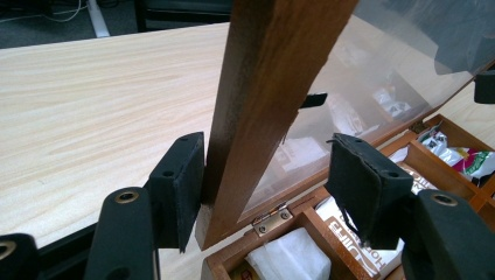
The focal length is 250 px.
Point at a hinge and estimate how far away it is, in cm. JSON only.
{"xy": [270, 219], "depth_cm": 14.4}
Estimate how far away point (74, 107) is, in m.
0.241
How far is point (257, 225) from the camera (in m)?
0.141
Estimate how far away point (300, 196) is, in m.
0.160
